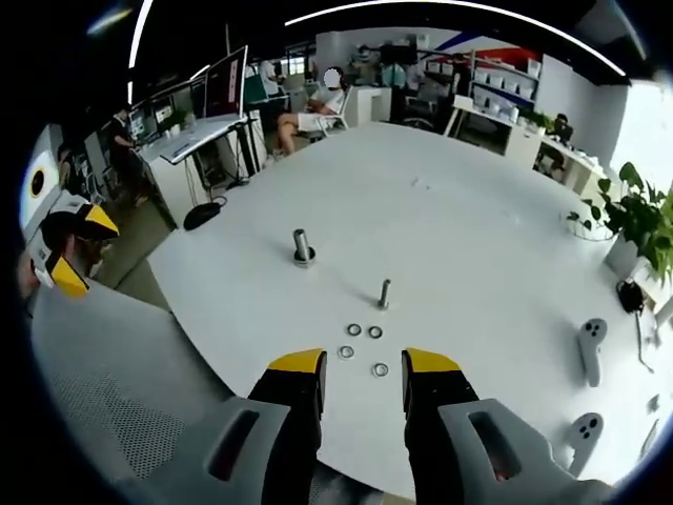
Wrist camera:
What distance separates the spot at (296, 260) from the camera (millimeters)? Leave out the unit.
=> 335
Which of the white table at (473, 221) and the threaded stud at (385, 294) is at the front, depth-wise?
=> threaded stud
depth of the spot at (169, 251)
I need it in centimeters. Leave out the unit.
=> 37.5
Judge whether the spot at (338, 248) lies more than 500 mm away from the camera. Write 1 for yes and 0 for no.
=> 0
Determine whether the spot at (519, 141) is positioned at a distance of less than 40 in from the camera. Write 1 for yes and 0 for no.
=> 0
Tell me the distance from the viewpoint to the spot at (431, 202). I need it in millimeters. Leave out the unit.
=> 475
